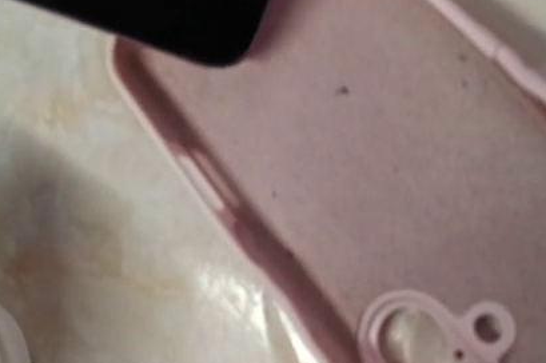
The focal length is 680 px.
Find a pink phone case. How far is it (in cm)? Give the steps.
Position in the image: (395, 170)
Edge pixels: (275, 293), (528, 69)
Size in pixels = √((528 − 275)² + (293 − 69)²) = 338 px
True size ≈ 7.8 cm
Depth = focal length × true size ÷ size in pixels = 680 × 7.8 ÷ 338 = 15.7 cm
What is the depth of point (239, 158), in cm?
17.7
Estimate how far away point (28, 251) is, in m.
0.220
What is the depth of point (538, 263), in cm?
13.9
